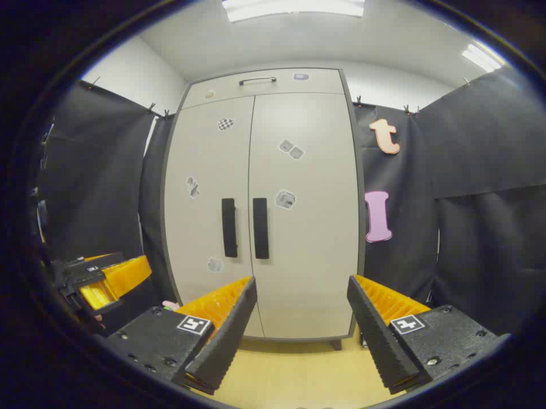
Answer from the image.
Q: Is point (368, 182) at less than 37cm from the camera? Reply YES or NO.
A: NO.
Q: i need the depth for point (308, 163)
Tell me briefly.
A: Somewhere near 40.4cm.
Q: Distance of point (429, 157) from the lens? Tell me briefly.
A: Depth: 79.2cm.
